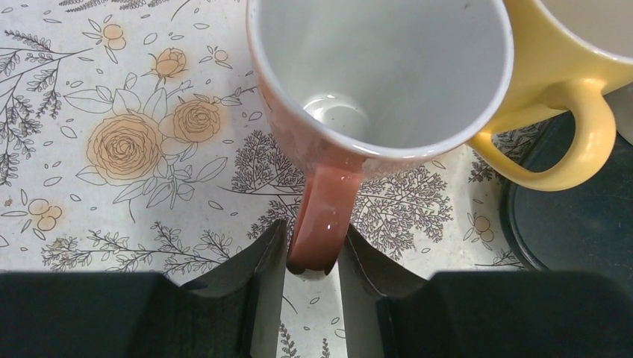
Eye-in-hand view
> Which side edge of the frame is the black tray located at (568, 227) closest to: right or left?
Right.
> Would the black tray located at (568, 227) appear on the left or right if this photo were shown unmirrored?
Right.
